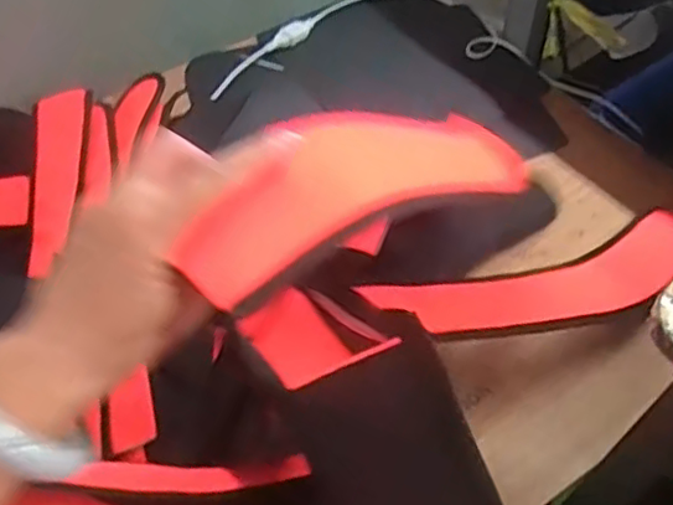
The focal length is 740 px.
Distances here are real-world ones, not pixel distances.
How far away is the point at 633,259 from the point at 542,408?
0.167m

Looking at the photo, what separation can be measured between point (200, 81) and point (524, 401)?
55.6 centimetres

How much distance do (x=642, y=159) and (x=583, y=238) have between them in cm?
12.8

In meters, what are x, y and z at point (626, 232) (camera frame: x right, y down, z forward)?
(0.290, -0.020, 0.733)

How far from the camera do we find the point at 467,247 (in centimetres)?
72.8

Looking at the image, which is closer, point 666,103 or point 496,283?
point 496,283

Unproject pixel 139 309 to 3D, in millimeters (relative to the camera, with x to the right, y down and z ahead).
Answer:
(-84, 24, 315)

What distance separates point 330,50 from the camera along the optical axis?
0.951 m

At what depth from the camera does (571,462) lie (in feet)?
2.042

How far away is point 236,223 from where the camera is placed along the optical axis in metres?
0.325

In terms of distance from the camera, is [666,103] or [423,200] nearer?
[423,200]

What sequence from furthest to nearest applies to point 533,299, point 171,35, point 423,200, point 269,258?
point 171,35 → point 533,299 → point 423,200 → point 269,258

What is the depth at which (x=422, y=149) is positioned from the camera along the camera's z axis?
1.427 ft

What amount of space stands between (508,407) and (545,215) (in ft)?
0.765

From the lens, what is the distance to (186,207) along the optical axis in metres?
0.324

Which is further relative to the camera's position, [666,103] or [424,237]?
[666,103]

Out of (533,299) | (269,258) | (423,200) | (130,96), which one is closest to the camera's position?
(269,258)

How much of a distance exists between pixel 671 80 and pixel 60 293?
0.893 metres

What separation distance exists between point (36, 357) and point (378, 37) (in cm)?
73.3

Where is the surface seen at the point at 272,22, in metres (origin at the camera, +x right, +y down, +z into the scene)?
(-0.085, -0.303, 0.979)

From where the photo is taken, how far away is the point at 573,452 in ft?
2.052

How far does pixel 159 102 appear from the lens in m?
0.822

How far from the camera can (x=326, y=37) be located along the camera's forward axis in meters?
0.963
